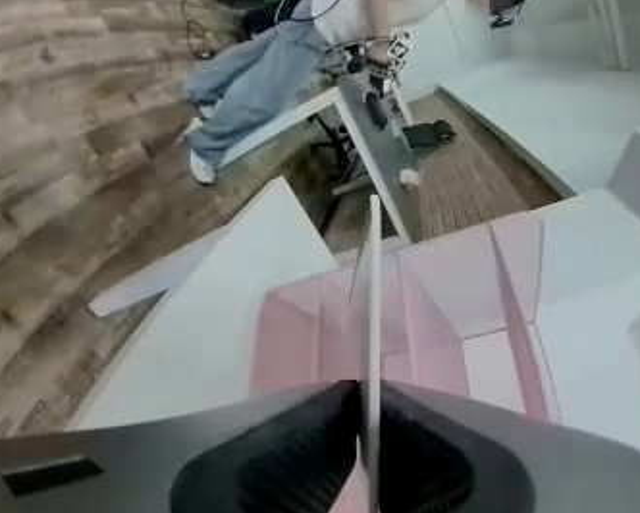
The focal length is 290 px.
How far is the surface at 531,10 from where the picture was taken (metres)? The distance between the lens and the surface at 531,10 is 2.83 meters.
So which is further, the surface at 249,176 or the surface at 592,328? Between the surface at 592,328 and the surface at 249,176, the one that lies farther from the camera is the surface at 249,176.
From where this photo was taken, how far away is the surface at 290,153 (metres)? The camera sees the surface at 290,153 at a depth of 2.11 meters.
